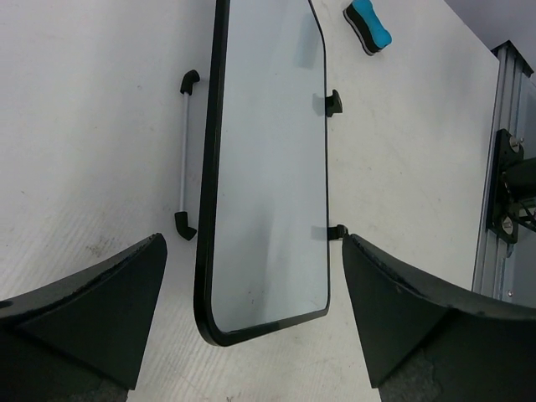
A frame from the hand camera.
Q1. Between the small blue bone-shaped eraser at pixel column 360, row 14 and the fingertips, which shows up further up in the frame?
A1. the small blue bone-shaped eraser at pixel column 360, row 14

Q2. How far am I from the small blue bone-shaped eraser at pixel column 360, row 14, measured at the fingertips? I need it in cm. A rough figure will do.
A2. 40 centimetres

